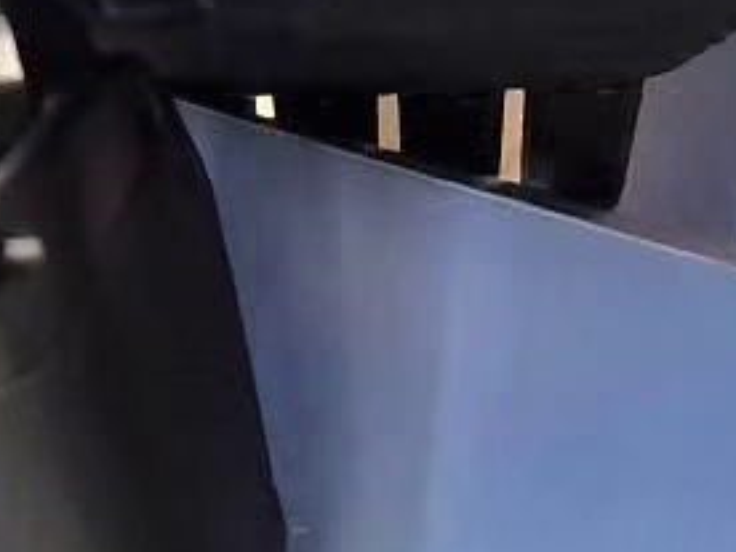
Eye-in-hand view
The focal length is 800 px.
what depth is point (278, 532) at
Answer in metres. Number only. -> 0.090
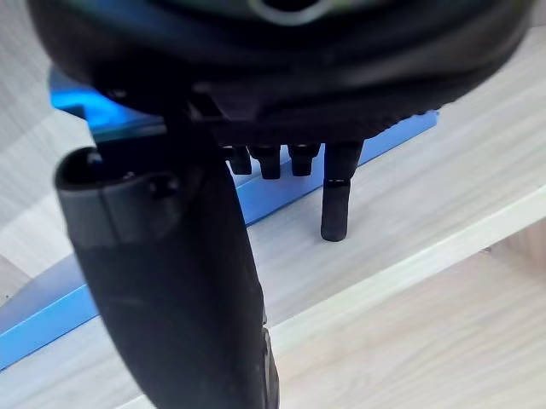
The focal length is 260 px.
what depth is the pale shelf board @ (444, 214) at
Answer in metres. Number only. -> 0.121
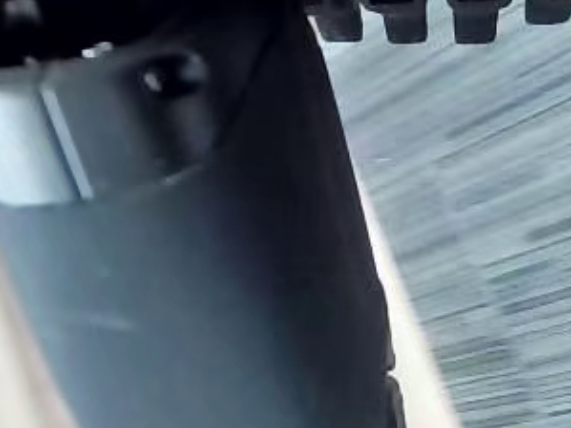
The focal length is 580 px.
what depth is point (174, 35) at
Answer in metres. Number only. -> 0.049
